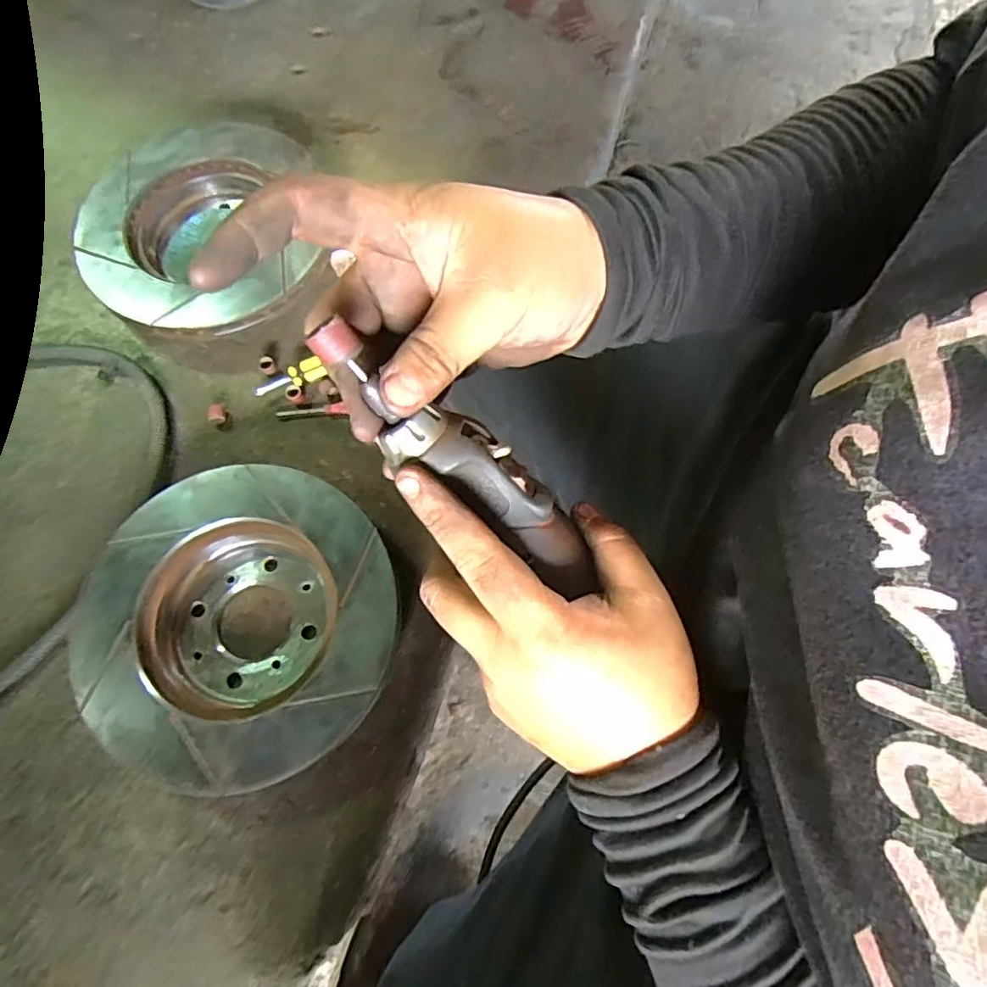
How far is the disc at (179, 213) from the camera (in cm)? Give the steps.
Edge pixels: (73, 248), (320, 248)
Physical size ≈ 25.8 cm
Size in pixels = 320 − 73 = 247 px
Focal length ≈ 600 px
Depth = focal length × physical size ÷ size in pixels = 600 × 25.8 ÷ 247 = 62.7 cm
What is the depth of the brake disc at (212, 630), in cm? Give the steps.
Edge pixels: (69, 630), (397, 630)
Physical size ≈ 27.3 cm
Size in pixels = 397 − 69 = 328 px
Depth = focal length × physical size ÷ size in pixels = 600 × 27.3 ÷ 328 = 49.9 cm
